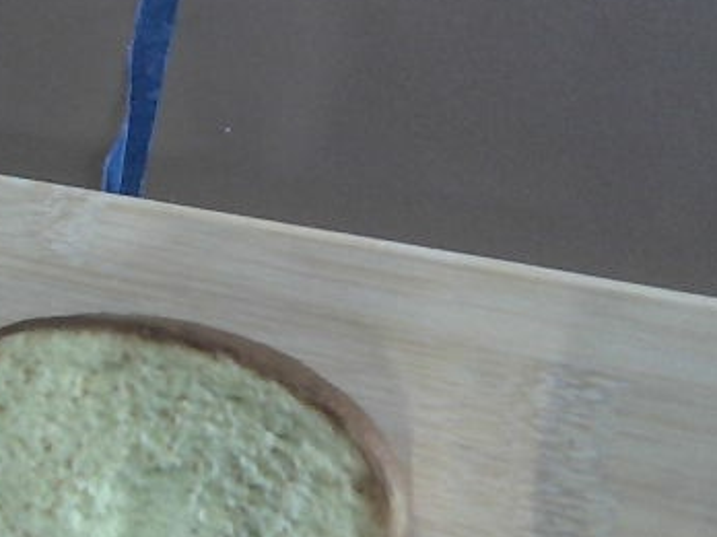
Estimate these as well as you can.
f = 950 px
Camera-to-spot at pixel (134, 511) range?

~18.4 cm

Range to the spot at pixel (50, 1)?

~22.5 cm

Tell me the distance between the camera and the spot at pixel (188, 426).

~18.2 cm

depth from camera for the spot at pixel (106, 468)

~18.5 cm

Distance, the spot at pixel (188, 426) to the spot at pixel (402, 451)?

~4.3 cm

